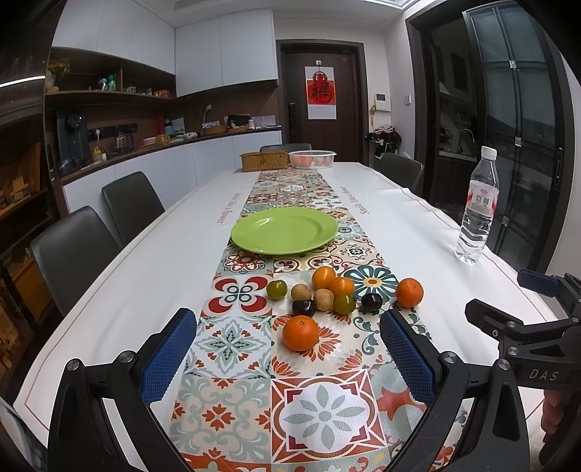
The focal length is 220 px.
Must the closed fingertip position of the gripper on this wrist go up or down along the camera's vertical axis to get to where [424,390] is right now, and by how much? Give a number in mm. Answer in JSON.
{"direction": "down", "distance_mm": 17}

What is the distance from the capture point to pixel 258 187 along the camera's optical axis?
0.84 meters

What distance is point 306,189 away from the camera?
76.7 centimetres

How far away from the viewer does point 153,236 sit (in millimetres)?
519

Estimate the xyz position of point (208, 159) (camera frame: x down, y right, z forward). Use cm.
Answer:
(-85.7, -78.1, 198.5)

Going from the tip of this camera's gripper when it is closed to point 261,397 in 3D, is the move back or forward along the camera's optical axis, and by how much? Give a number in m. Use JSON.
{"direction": "forward", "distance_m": 0.048}

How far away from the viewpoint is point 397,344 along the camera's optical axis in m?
0.09

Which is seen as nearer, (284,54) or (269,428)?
(269,428)

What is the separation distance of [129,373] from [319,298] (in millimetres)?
232

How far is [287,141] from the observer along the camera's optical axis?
217.1 cm

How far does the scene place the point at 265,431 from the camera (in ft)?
0.48

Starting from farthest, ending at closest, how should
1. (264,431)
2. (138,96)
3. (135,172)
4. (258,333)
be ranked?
(138,96) > (135,172) > (258,333) > (264,431)

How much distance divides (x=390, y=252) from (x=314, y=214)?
7.92 inches

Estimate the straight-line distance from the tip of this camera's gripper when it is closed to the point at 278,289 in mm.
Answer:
163

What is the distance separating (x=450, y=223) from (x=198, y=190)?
939 millimetres

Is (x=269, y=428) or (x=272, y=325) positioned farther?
(x=272, y=325)

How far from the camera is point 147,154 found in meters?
1.19

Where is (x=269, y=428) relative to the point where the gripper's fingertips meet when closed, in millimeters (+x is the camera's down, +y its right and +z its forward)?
(126, -16, 18)

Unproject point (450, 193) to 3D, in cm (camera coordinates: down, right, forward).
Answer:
(-56.7, 173.5, 188.4)

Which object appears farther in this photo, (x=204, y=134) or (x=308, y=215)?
(x=204, y=134)

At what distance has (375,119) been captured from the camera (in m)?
2.07

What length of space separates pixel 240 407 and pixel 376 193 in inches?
28.49

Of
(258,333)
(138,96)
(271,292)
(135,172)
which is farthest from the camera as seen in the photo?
(138,96)

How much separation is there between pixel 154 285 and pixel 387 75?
2.81 m

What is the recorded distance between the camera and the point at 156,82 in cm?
145.9

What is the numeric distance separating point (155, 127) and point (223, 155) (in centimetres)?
87.6

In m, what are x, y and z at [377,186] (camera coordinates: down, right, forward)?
(-0.230, 0.342, 0.785)
